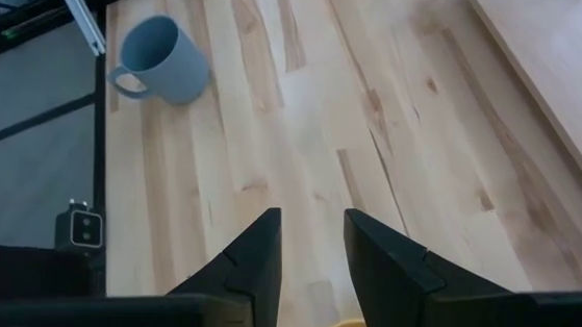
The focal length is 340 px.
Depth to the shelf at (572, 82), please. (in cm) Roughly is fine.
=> 31 cm.
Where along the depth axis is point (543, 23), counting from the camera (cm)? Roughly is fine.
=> 34 cm.
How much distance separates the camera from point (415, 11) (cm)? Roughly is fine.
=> 43 cm.
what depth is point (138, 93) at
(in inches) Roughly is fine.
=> 19 in.
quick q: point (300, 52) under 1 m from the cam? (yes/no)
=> Yes.
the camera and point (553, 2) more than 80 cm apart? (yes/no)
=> No.
